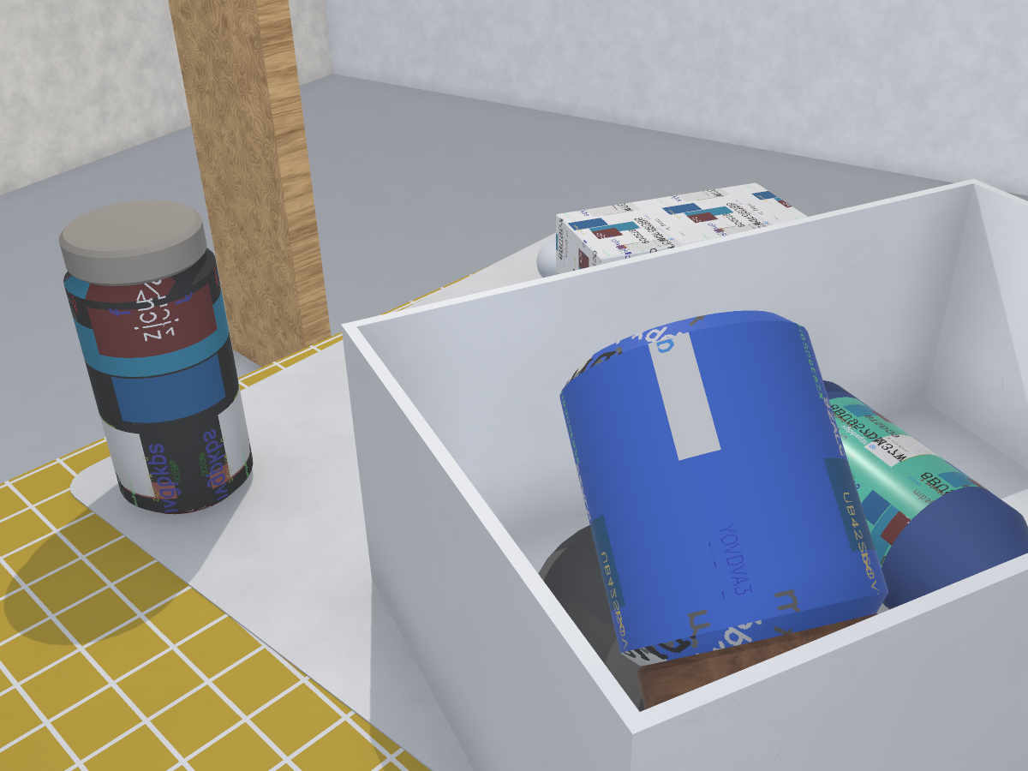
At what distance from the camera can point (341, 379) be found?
0.57 metres

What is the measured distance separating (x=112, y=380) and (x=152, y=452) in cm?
3.7

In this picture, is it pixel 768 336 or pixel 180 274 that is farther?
pixel 180 274

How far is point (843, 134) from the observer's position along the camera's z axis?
3.19 metres

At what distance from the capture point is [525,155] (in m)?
3.34

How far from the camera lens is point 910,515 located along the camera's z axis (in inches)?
14.90

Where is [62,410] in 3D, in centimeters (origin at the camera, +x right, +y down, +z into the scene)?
(-91.0, 5.1, 211.9)

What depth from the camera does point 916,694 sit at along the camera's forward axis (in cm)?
26.3

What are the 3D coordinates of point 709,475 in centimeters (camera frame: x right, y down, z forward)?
(5.6, 2.6, 30.2)

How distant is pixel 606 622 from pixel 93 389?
23.6cm

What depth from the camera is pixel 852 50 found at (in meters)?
3.06

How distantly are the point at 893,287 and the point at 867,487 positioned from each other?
12.9 centimetres

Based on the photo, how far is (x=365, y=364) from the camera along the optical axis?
353mm

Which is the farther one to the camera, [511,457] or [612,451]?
[511,457]

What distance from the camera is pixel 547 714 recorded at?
26.6 centimetres

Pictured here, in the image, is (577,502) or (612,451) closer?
(612,451)

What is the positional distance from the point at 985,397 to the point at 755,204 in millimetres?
162
